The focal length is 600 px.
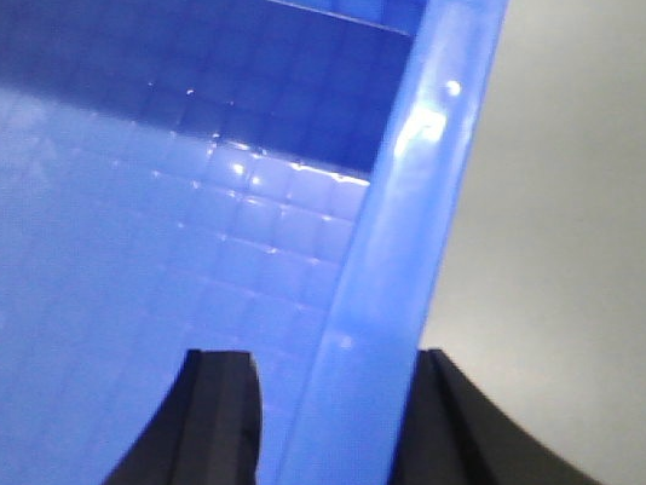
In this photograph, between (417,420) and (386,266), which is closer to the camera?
(417,420)

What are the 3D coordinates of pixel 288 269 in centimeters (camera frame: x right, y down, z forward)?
(-1.5, 1.2, 26.2)

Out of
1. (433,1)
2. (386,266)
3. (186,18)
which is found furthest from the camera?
(186,18)

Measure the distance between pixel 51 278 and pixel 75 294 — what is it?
13 millimetres

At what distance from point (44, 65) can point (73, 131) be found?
0.044 m

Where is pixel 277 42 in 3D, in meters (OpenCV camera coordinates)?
(-0.023, -0.099, 0.294)

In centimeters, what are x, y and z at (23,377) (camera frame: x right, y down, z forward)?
(-12.4, 5.6, 24.7)

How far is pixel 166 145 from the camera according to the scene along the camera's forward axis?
27.9 centimetres

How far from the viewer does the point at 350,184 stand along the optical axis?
275mm

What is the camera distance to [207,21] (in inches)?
11.86

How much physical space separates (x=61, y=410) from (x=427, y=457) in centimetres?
20.1

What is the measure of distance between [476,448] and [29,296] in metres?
0.229

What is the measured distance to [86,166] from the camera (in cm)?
27.7

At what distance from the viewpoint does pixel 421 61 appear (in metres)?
0.153

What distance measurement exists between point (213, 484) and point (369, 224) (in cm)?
7.0

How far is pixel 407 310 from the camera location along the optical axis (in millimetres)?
120

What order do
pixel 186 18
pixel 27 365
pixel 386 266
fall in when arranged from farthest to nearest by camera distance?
pixel 186 18, pixel 27 365, pixel 386 266

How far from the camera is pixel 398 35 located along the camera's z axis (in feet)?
0.922

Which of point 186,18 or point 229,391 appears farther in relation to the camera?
point 186,18

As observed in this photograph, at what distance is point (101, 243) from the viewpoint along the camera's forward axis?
0.864 feet

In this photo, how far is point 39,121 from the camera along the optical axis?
284 mm

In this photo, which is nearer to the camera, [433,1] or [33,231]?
[433,1]

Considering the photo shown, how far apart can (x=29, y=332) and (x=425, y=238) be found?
195 millimetres
